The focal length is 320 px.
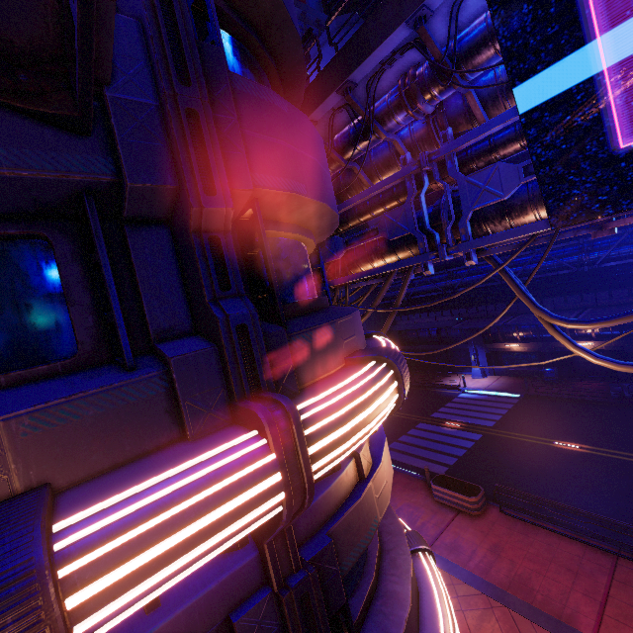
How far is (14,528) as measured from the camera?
1729mm

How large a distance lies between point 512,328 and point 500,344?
1.74 meters

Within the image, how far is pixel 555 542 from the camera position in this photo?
37.6 feet

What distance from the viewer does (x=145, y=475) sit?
2273 mm

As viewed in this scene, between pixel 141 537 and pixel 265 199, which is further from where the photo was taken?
pixel 265 199

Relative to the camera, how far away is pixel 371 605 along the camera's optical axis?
498 cm

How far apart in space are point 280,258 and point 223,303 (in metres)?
2.01

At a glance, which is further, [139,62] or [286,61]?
[286,61]

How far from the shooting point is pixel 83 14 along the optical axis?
1771 millimetres

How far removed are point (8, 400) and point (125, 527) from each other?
1.42m

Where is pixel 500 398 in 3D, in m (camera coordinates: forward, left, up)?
(24.94, -14.53, -6.43)

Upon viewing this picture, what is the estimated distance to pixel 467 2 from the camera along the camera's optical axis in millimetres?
5879

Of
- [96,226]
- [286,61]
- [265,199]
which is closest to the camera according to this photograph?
[96,226]

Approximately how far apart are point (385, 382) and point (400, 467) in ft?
56.7

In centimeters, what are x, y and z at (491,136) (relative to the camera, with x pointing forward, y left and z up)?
(664, -366, 376)

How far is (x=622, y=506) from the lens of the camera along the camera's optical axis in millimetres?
12555

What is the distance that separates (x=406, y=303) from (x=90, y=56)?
36.8 metres

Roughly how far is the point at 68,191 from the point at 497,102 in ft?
26.9

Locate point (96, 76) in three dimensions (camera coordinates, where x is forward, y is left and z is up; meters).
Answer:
(2.53, 1.76, 1.92)

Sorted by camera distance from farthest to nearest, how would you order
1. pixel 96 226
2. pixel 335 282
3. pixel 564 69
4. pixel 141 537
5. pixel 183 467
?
pixel 335 282
pixel 564 69
pixel 96 226
pixel 183 467
pixel 141 537

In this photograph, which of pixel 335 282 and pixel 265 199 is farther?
pixel 335 282

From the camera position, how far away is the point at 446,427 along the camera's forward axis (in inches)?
869

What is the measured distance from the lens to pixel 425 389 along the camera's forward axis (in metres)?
30.6
